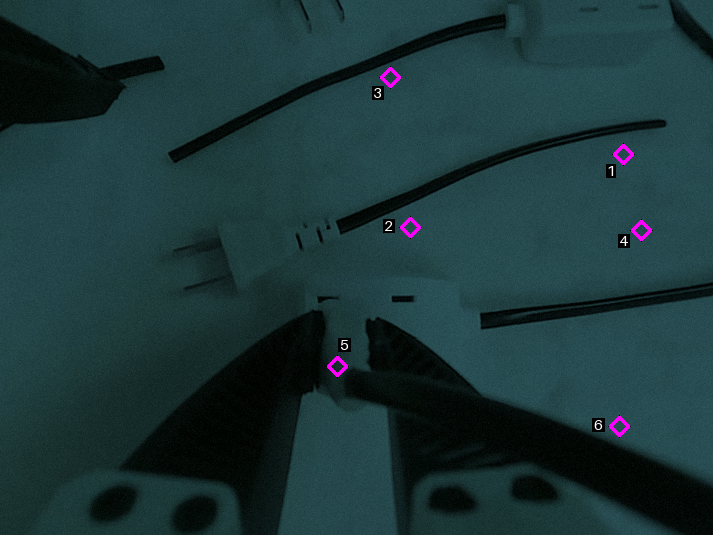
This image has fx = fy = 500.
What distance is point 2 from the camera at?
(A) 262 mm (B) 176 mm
B
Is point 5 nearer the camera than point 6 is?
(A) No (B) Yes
B
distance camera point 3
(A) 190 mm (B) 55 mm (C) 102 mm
A
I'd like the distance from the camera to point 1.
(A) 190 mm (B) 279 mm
A
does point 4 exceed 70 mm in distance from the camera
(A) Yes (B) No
A
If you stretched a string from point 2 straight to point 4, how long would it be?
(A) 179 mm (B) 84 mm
B
